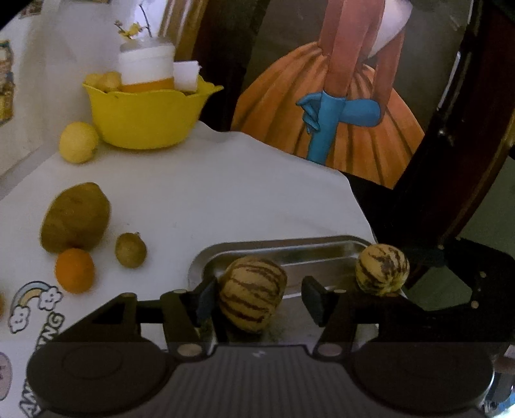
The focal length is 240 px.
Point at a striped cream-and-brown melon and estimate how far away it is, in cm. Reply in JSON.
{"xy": [253, 285], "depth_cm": 14.3}
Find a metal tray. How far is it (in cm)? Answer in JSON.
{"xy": [328, 258], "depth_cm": 24.3}
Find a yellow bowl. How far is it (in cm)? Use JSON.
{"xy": [158, 118], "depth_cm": 26.4}
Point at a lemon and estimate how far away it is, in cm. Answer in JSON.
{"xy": [79, 137], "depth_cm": 22.3}
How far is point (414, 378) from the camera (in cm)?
3.7
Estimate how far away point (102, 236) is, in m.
0.183
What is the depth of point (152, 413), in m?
0.034
